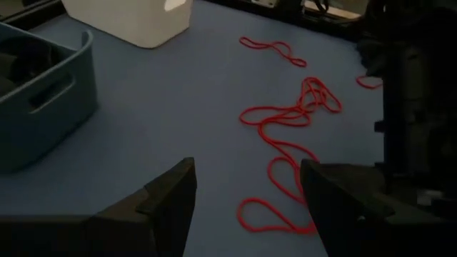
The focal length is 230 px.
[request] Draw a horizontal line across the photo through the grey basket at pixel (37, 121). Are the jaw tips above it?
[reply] No.
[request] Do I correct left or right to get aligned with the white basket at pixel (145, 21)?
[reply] Left.
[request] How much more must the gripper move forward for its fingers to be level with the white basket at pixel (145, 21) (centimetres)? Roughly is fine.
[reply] Around 25 centimetres.
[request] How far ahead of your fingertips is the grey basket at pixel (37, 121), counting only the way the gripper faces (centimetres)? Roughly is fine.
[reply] Around 8 centimetres.
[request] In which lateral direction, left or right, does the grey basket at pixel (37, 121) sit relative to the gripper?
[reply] Left.
